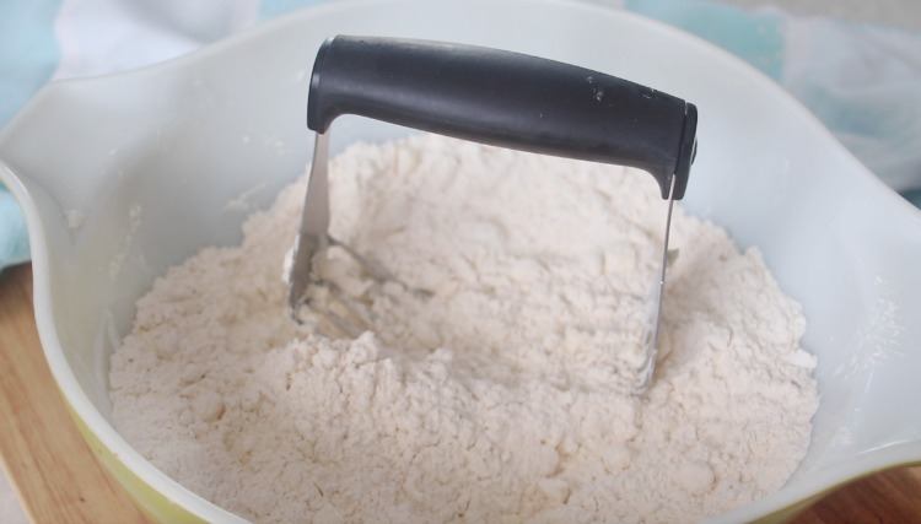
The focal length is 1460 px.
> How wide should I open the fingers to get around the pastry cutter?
11.0 centimetres
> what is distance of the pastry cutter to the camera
41.6 centimetres
